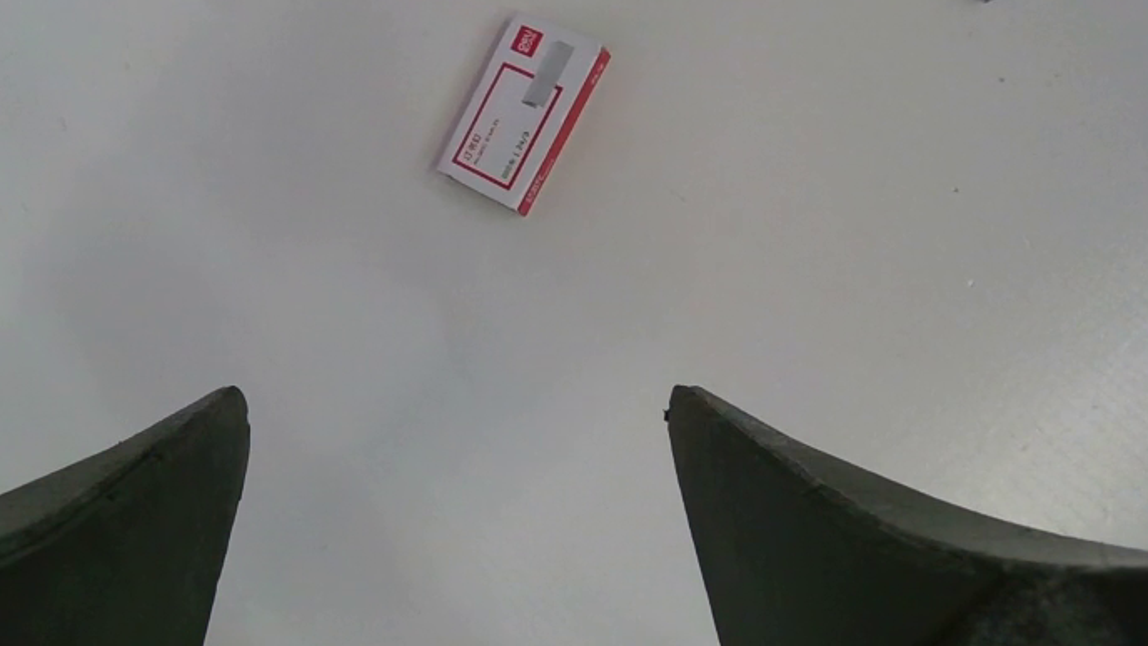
What's the range from the camera to the red-and-white box at 548,60 (cm)?
27.1
I'd like the real length of the red-and-white box at 548,60, please. Measure in cm.
6.8
